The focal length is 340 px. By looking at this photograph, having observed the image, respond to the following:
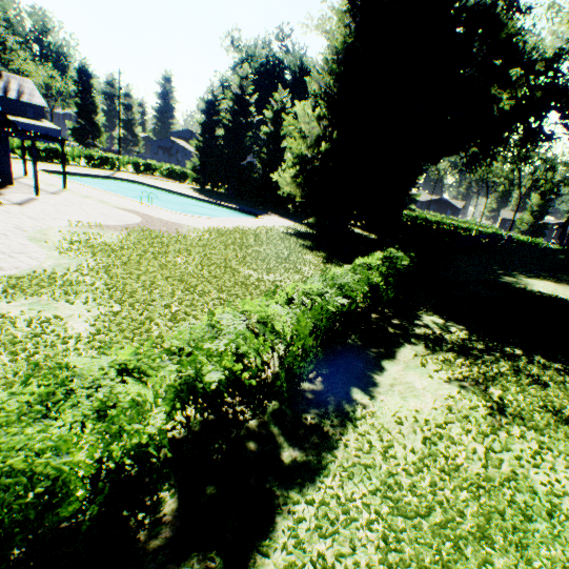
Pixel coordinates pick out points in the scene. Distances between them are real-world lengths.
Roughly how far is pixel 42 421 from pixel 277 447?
122 inches

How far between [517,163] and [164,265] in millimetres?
75066

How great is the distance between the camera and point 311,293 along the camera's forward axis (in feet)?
23.8

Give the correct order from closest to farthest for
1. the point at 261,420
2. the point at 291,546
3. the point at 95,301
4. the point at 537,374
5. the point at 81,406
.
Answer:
the point at 81,406, the point at 291,546, the point at 261,420, the point at 537,374, the point at 95,301

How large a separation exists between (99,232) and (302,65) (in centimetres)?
5245

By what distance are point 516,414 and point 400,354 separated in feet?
9.71

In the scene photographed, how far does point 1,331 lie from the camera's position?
6814mm

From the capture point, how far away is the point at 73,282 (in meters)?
9.59

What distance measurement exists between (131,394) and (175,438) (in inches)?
74.7

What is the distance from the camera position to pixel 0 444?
89.8 inches

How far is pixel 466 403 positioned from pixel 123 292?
349 inches

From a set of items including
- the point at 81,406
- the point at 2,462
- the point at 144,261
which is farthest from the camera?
the point at 144,261

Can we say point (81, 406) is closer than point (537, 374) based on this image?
Yes

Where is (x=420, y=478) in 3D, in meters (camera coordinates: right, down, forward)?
(1.89, 2.69, 4.41)

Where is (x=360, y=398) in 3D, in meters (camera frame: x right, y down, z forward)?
(1.48, 2.22, 6.36)

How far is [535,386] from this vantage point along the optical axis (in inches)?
282

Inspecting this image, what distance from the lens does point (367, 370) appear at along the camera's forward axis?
748cm

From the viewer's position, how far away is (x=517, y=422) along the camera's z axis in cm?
577

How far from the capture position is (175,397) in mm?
3434

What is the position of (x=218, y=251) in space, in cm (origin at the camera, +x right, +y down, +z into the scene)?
(-296, -143, 1555)

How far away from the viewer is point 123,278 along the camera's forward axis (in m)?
10.5

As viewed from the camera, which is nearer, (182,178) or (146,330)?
(146,330)
